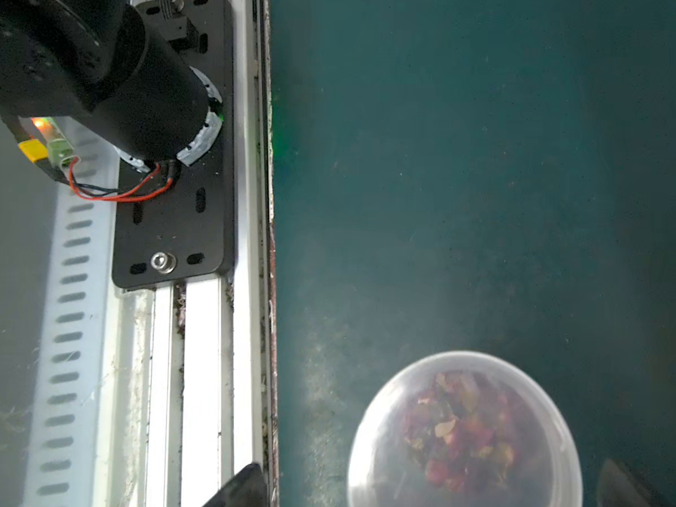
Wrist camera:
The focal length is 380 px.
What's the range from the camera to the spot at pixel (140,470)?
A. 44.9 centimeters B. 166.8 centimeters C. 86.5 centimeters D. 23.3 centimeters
D
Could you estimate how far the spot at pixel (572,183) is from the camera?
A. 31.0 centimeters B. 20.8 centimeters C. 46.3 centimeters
B
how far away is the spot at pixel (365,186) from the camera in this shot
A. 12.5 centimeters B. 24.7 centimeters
B
